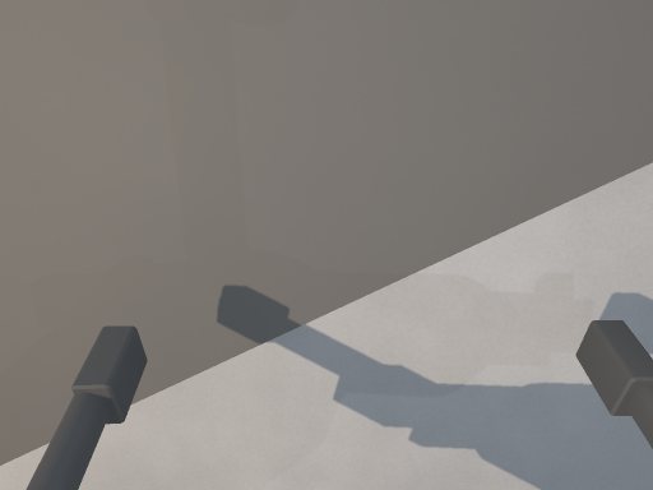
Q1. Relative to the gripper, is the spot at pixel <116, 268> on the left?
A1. Yes.

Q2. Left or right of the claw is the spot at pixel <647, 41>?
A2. right

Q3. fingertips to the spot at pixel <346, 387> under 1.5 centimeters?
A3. No.

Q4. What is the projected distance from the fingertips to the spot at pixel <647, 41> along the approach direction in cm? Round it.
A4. 3

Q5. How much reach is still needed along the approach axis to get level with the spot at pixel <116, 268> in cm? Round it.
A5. 3

